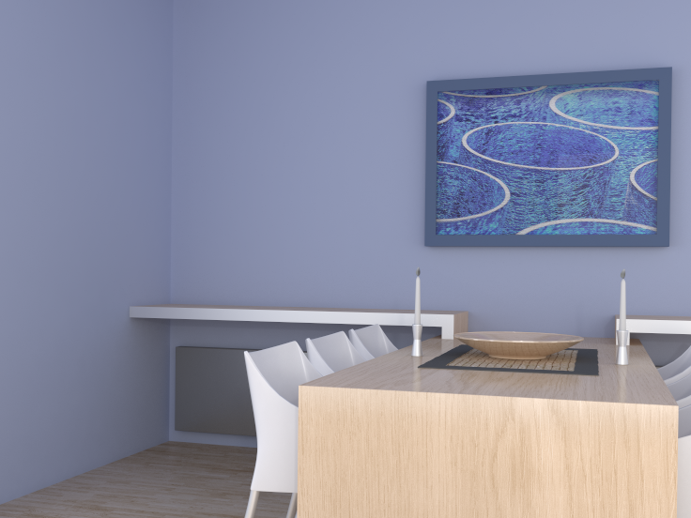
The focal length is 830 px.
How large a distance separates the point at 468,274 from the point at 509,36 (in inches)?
51.3

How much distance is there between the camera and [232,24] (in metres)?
5.00

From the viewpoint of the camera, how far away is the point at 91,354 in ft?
14.1

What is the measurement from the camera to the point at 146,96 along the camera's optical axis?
15.8 feet

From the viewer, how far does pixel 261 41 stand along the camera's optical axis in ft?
16.2

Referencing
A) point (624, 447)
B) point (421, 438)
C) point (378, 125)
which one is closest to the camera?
point (624, 447)

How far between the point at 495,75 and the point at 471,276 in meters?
1.09

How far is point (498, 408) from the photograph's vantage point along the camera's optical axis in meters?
2.18

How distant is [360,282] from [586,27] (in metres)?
1.82

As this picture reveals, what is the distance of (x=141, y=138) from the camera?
4.77 m

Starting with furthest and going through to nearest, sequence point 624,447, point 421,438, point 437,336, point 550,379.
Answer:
point 437,336, point 550,379, point 421,438, point 624,447

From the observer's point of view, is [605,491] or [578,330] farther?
[578,330]

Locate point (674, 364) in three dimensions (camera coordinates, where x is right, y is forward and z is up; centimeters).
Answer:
(147, 371, -47)

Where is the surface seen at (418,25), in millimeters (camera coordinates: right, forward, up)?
(405, 4666, 1296)

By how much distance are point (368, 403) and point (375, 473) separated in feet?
0.63

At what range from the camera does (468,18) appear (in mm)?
4585

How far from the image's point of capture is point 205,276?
5022mm

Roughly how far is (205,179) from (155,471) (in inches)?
69.1

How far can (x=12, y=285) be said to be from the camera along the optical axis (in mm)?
3727

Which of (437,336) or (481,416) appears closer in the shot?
(481,416)

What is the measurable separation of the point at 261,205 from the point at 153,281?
780 mm

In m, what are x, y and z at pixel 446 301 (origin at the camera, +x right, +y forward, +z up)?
(0.56, 4.59, -0.24)
